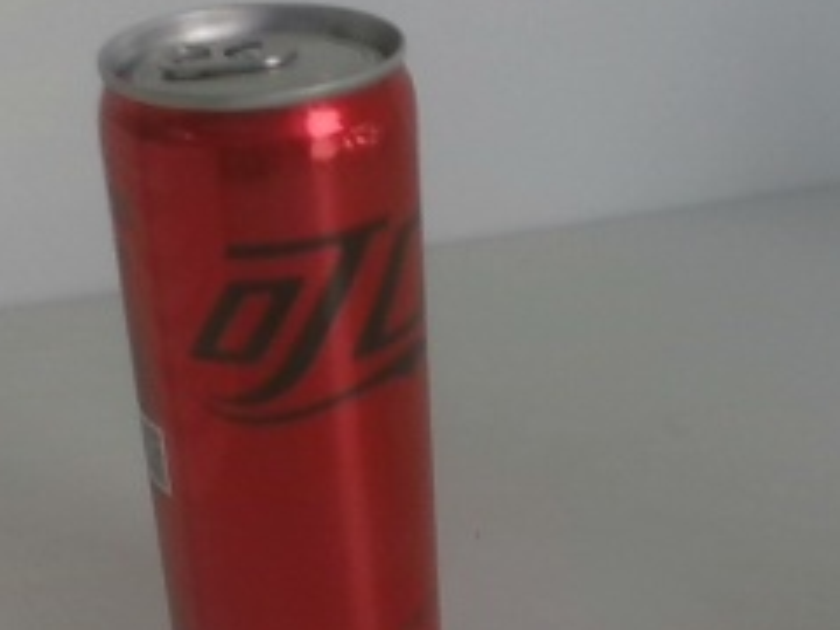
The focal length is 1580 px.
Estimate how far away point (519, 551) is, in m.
0.390
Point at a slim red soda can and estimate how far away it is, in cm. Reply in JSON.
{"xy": [253, 92], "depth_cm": 25.0}
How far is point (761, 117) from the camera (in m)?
0.553
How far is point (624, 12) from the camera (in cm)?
52.3
